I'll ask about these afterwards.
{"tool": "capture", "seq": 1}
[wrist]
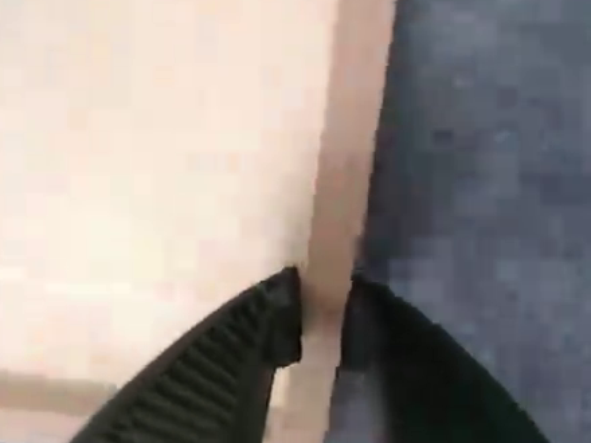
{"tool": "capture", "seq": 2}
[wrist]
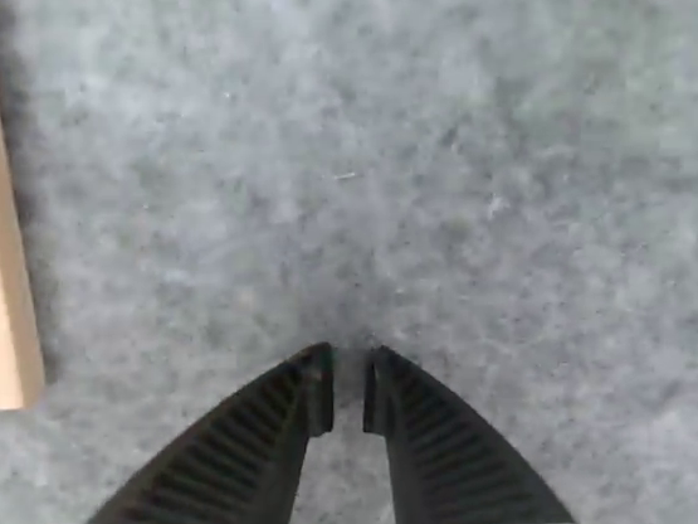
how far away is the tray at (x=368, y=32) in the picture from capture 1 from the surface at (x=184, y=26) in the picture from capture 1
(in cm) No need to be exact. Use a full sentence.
A straight line from the surface at (x=184, y=26) in the picture from capture 1 to the tray at (x=368, y=32) in the picture from capture 1 would be 4 cm long.

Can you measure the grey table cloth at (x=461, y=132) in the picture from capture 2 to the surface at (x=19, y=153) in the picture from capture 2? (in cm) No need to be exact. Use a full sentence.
The real-world distance between the grey table cloth at (x=461, y=132) in the picture from capture 2 and the surface at (x=19, y=153) in the picture from capture 2 is approximately 9 cm.

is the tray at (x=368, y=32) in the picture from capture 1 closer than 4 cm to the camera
no

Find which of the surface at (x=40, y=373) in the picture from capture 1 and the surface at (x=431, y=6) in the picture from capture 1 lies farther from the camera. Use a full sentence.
Between the surface at (x=40, y=373) in the picture from capture 1 and the surface at (x=431, y=6) in the picture from capture 1, the greater distance from the camera belongs to the surface at (x=40, y=373) in the picture from capture 1.

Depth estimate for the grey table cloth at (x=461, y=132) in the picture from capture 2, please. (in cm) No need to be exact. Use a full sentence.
Relative to the camera, the grey table cloth at (x=461, y=132) in the picture from capture 2 sits at a depth of 11 cm.

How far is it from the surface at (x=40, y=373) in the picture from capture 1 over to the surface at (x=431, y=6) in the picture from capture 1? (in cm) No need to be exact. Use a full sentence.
A string stretched from the surface at (x=40, y=373) in the picture from capture 1 to the surface at (x=431, y=6) in the picture from capture 1 would measure 12 cm.

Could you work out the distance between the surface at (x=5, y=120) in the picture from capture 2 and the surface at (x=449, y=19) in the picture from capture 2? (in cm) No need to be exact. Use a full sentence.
The estimated distance from the surface at (x=449, y=19) in the picture from capture 2 to the surface at (x=5, y=120) in the picture from capture 2 is 9 cm.

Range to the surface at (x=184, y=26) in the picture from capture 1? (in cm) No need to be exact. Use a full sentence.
The distance between the lens and the surface at (x=184, y=26) in the picture from capture 1 is 11 cm.

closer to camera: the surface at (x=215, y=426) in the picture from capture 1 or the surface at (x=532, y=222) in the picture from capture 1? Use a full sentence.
Between the surface at (x=215, y=426) in the picture from capture 1 and the surface at (x=532, y=222) in the picture from capture 1, the one more in the foreground is the surface at (x=215, y=426) in the picture from capture 1.

